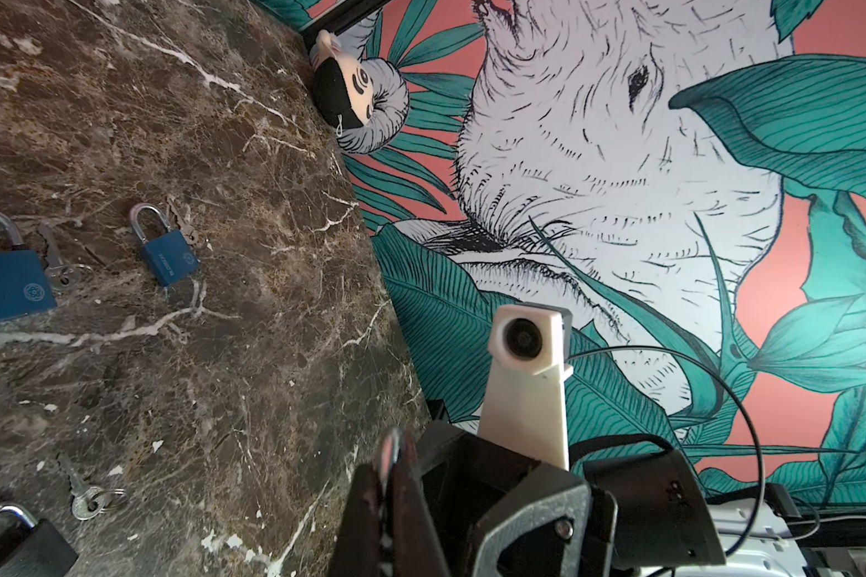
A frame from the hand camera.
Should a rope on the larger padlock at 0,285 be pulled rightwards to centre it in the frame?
yes
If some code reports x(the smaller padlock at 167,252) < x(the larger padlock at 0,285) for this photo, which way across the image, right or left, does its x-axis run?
left
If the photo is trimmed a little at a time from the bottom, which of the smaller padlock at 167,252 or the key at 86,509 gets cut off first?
the key
